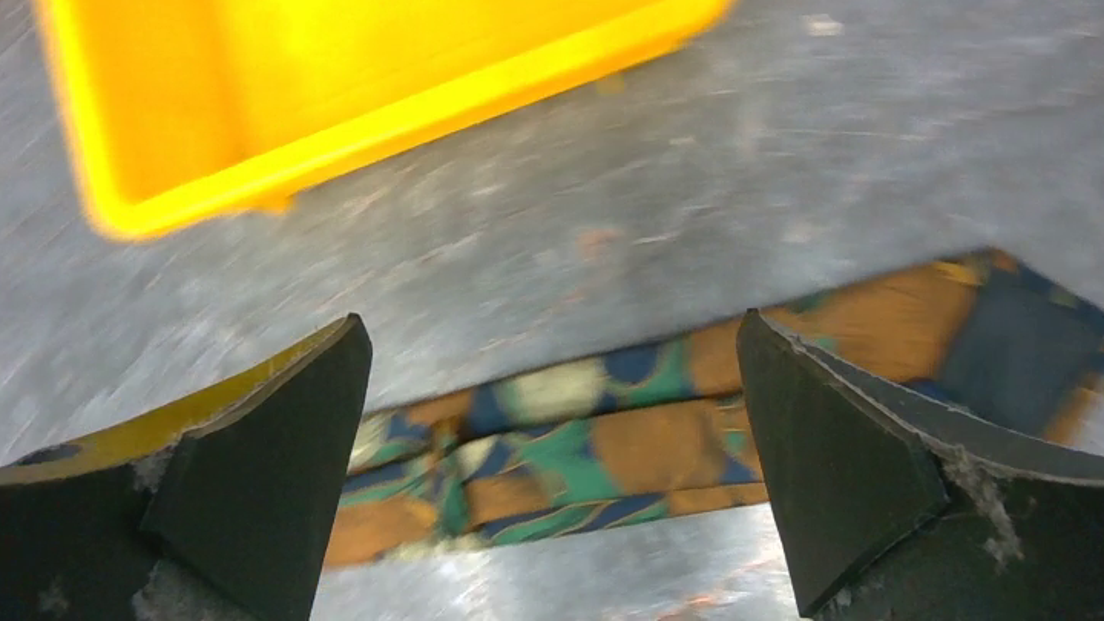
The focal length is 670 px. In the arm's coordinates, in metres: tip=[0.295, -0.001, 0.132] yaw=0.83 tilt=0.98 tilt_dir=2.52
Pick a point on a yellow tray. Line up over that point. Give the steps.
Yellow tray: pixel (373, 39)
Going straight down, the gripper lands at: (611, 320)
Offset right in the image ≈ -0.105 m
Offset up in the image ≈ 0.125 m
Image right, in the arm's axes = (cos(yaw), sin(yaw)) = (cos(0.83), sin(0.83)) = (0.675, 0.738)
Image up, in the arm's axes = (-sin(yaw), cos(yaw)) = (-0.738, 0.675)
Move = offset right × image right + offset up × image up = -0.105 × (0.675, 0.738) + 0.125 × (-0.738, 0.675) = (-0.163, 0.007) m
Target = tip + move = (0.295, -0.001) + (-0.163, 0.007) = (0.132, 0.006) m
Distance to move = √((-0.163)² + 0.007²) = 0.163 m
Lined up before moving (within 0.02 m)? 0.163 ≥ 0.02, so no
